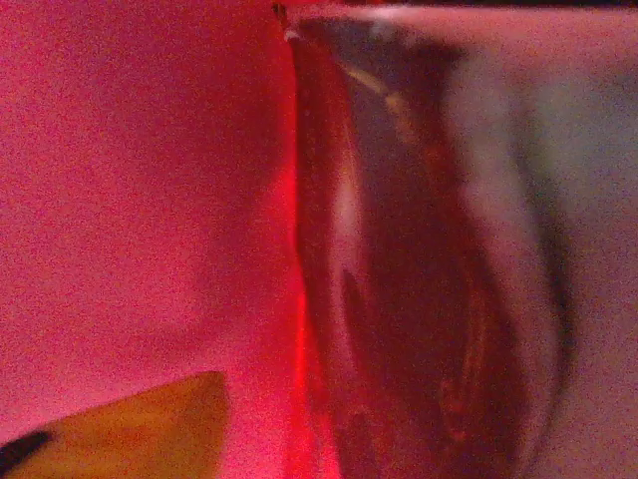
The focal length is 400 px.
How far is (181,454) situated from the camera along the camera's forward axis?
0.06m

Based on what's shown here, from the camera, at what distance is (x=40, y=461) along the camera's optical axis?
57mm

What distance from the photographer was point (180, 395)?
0.08 m

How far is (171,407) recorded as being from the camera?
72 mm

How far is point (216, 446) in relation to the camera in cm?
8.2

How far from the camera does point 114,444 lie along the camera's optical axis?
6.3 centimetres

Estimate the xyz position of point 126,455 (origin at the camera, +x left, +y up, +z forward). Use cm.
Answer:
(2.9, -3.2, 5.9)

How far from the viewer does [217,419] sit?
8.2 centimetres

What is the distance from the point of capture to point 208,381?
0.273ft

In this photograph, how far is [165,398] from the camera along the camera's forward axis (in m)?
0.07
